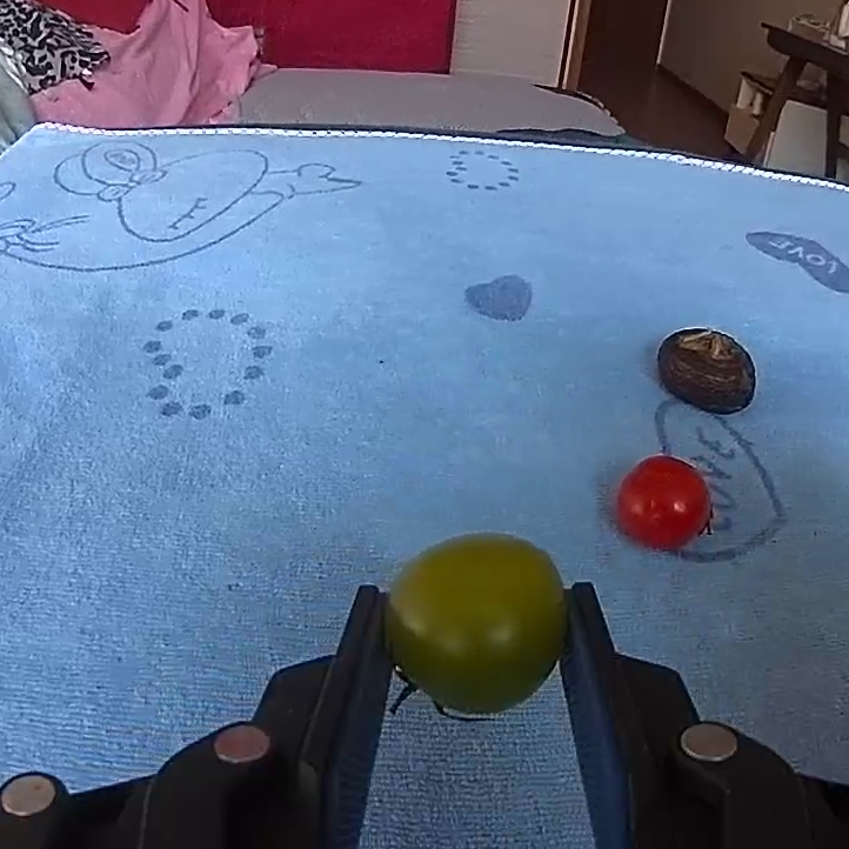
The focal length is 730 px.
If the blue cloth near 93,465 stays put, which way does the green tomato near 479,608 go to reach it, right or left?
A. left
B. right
A
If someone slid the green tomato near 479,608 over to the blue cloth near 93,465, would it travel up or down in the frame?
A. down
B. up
B
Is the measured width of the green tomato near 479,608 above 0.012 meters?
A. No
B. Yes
B
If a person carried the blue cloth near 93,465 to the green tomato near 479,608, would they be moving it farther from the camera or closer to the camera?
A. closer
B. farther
A
